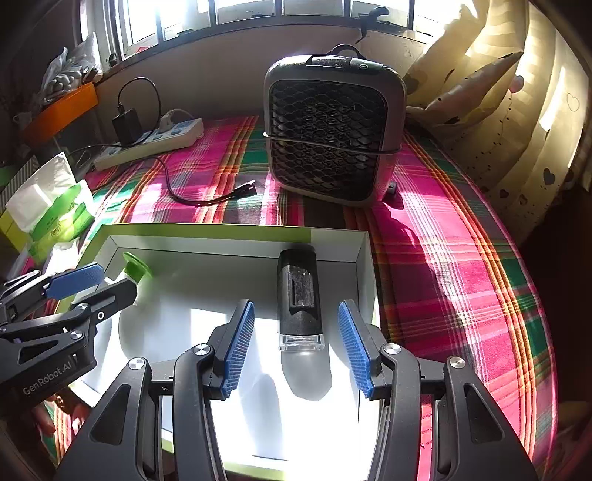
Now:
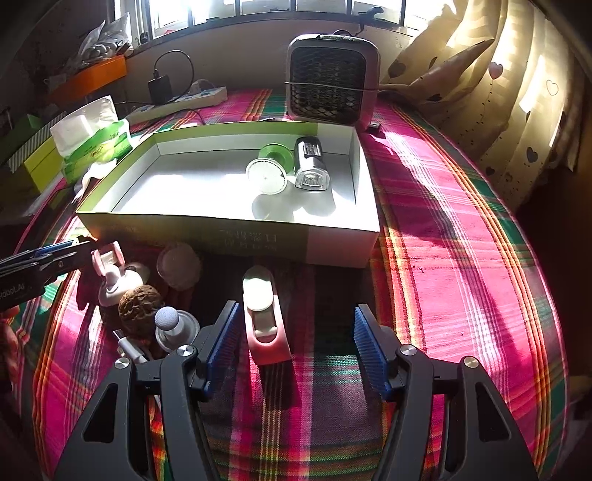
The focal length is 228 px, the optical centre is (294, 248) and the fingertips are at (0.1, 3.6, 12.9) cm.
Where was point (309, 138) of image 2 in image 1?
[300, 250]
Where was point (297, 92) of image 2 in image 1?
[282, 152]
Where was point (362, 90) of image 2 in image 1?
[377, 154]
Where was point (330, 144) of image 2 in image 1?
[329, 251]
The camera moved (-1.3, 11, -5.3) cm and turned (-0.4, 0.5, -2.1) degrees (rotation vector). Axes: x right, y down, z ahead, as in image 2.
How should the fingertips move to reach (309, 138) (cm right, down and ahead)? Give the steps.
Same point in image 1: (300, 250)
Lens distortion: too large to triangulate
Depth by eye ≈ 20.6 cm
Right of the camera ≈ 1.6 cm
Down from the camera ≈ -10.8 cm
From the fingertips = (right, down, depth) - fingertips = (1.6, -10.8, 20.6) - (0.1, 3.6, 12.9) = (1.5, -14.4, 7.7) cm
Would the fingertips close on that exact spot? no
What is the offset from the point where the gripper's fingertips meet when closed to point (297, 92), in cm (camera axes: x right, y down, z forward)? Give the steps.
Same point in image 1: (282, 152)
Lens distortion: too large to triangulate
Depth by eye ≈ 23.7 cm
Right of the camera ≈ 0.4 cm
Down from the camera ≈ -19.5 cm
From the fingertips = (right, down, depth) - fingertips = (0.4, -19.5, 23.7) - (0.1, 3.6, 12.9) = (0.3, -23.1, 10.8) cm
Would the fingertips close on that exact spot? no
